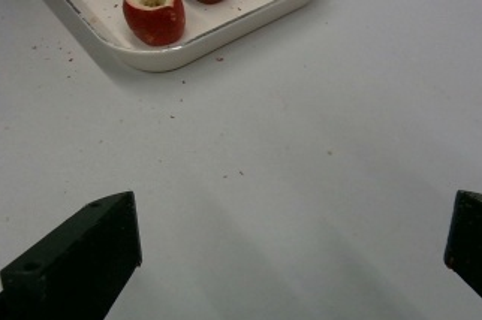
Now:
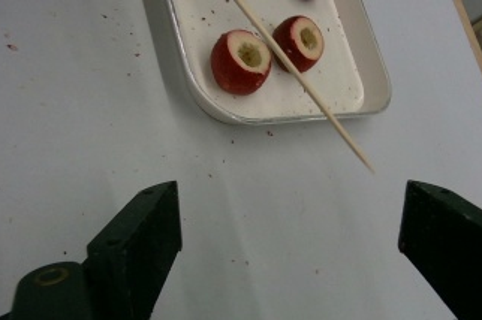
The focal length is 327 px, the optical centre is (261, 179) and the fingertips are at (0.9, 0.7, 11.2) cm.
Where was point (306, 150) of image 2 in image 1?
[266, 55]
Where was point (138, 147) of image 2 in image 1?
[96, 124]
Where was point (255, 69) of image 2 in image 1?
[161, 6]
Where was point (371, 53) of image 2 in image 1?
out of view
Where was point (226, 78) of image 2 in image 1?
[143, 30]
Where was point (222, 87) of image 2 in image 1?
[149, 43]
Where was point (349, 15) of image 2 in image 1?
out of view
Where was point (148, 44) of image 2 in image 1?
[77, 47]
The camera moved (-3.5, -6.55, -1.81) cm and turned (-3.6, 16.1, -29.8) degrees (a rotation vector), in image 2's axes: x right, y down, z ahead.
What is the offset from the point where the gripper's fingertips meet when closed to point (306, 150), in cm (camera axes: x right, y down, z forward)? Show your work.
Same point in image 1: (266, 55)
Lens distortion: small
Corrected for the turn = (266, 55) rotated by (3.6, -16.1, 29.8) degrees = (245, 27)
Shift in y = 27 - 150 = -123 px
Pixels from centre = 27 - 179 = -152 px
Depth = (focal length * move down - pixels from centre * move ahead) / shift = (327 * (-6.55) - (-152) * (-1.81)) / (-123) = (-2141.85 - 275.12) / (-123) = -2416.97 / (-123) = 19.7 cm
Right of the camera = (x - centre x) * depth / focal length = (306 - 261) * 19.7 / 327 = 2.7 cm
Down from the camera = (y - centre y) * depth / focal length = (150 - 179) * 19.7 / 327 = -1.7 cm
From the fingertips = (right, down, depth) - fingertips = (2.7, -1.7, 19.7) - (0.9, 0.7, 11.2) = (1.8, -2.4, 8.5) cm
Would the fingertips close on that exact spot? no
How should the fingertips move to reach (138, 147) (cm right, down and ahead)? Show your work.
Same point in image 1: (96, 124)
Lens distortion: small
Corrected for the turn = (96, 124) rotated by (3.6, -16.1, 29.8) degrees = (28, -28)
Shift in y = -28 - 147 = -175 px
Pixels from centre = -28 - 179 = -207 px
Depth = (focal length * move down - pixels from centre * move ahead) / shift = (327 * (-6.55) - (-207) * (-1.81)) / (-175) = (-2141.85 - 374.67) / (-175) = -2516.52 / (-175) = 14.4 cm
Right of the camera = (x - centre x) * depth / focal length = (138 - 261) * 14.4 / 327 = -5.4 cm
Down from the camera = (y - centre y) * depth / focal length = (147 - 179) * 14.4 / 327 = -1.4 cm
From the fingertips = (right, down, depth) - fingertips = (-5.4, -1.4, 14.4) - (0.9, 0.7, 11.2) = (-6.3, -2.1, 3.2) cm
Would the fingertips close on that exact spot? no
